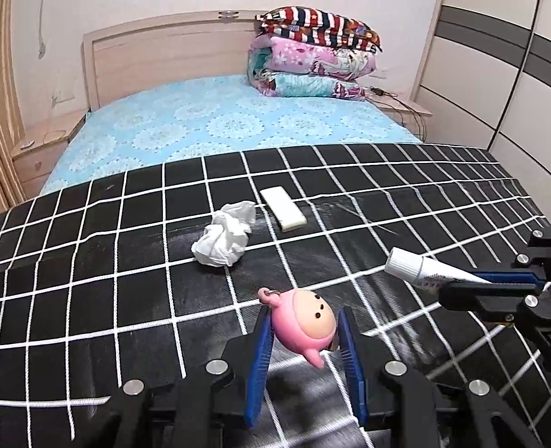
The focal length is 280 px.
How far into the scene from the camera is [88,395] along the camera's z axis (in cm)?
13.4

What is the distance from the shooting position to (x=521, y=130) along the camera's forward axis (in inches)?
46.09

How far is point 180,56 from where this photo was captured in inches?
56.28

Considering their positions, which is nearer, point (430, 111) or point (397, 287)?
point (397, 287)

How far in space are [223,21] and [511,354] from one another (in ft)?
6.178

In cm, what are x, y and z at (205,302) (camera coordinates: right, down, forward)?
(-5.3, 5.8, 19.9)

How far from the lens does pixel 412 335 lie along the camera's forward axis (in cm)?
18.6

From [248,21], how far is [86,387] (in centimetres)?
185.2

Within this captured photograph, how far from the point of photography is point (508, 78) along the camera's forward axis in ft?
3.734

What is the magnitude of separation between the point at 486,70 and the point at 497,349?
2036mm

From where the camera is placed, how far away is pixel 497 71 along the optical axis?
1.210 m

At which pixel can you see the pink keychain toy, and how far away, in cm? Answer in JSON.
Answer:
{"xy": [304, 332], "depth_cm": 9.9}

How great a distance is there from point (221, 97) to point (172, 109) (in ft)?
0.858

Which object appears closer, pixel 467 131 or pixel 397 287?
pixel 397 287

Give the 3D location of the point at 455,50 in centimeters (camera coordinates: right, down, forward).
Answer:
(129.4, -135.8, 148.0)

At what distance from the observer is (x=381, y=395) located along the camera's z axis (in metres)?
0.063

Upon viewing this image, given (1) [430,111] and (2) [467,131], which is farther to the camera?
(1) [430,111]

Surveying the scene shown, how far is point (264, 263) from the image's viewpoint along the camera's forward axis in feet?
0.752
